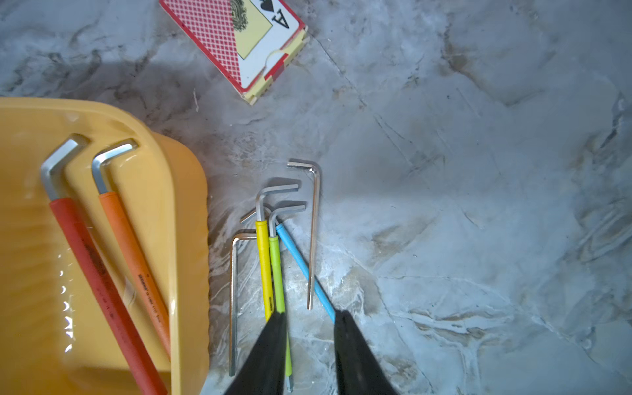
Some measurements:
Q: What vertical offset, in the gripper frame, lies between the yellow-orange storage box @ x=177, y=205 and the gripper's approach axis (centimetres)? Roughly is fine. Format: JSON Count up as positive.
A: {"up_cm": 2}
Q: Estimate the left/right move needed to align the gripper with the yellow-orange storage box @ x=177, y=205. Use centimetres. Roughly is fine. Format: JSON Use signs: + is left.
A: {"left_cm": 8}
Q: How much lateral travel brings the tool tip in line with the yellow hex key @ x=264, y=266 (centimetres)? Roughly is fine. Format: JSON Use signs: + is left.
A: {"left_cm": 4}
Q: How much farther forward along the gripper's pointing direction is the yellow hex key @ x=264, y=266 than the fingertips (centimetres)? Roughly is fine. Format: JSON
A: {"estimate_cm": 8}
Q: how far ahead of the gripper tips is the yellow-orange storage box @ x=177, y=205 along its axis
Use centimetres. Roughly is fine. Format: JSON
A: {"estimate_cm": 5}
